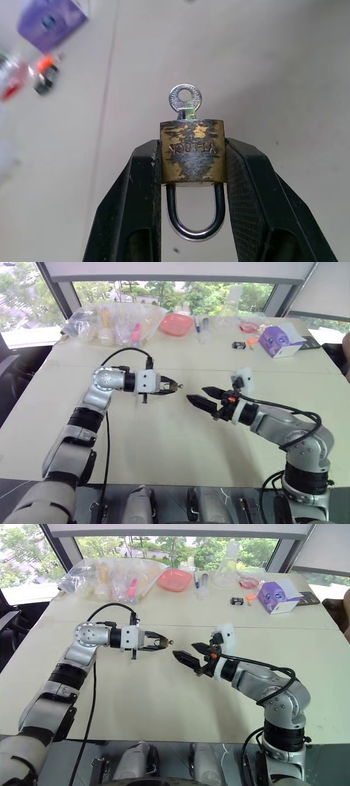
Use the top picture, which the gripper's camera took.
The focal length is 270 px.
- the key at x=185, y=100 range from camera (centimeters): 11.2
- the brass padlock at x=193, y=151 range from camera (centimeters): 9.1
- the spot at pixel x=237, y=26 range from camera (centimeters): 24.8
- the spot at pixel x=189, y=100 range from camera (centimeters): 10.9
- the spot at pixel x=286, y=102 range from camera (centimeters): 18.4
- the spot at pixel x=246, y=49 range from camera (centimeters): 22.8
